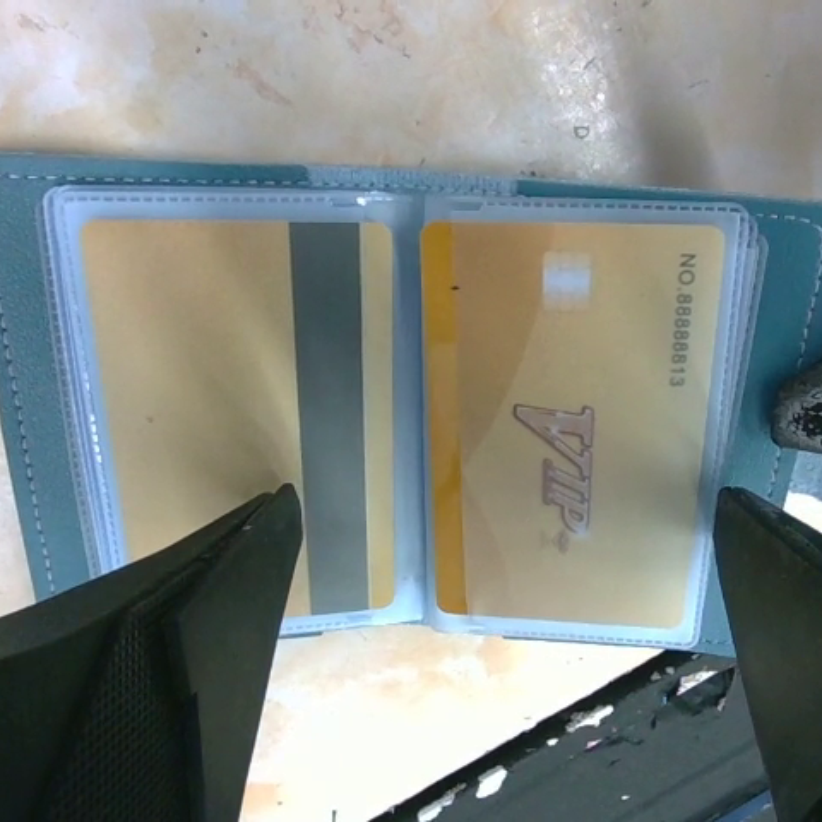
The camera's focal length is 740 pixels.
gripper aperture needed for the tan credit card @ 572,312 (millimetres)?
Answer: ~54 mm.
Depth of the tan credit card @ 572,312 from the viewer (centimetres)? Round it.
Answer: ~13 cm.
